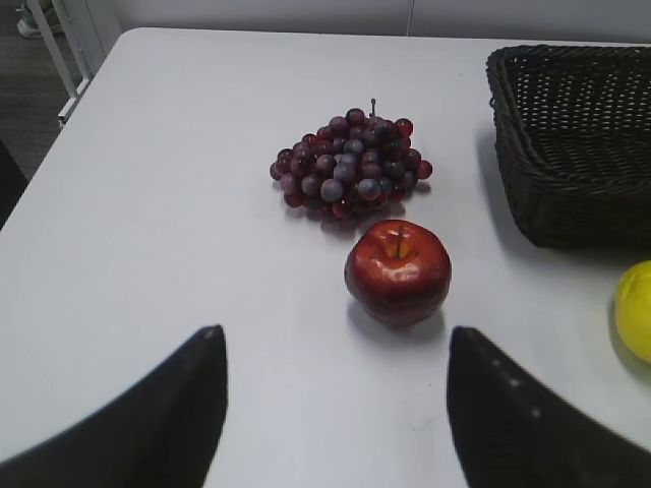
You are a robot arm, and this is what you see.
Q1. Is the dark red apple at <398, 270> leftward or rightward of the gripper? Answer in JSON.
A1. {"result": "right"}

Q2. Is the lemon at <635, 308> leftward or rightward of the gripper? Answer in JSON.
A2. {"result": "right"}

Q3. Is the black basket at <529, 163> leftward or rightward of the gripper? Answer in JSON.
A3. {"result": "right"}

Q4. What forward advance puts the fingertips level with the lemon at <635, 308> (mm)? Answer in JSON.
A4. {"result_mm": 195}

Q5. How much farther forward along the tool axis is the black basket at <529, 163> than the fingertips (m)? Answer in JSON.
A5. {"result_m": 0.249}

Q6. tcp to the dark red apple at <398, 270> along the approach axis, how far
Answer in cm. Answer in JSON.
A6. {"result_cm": 18.6}

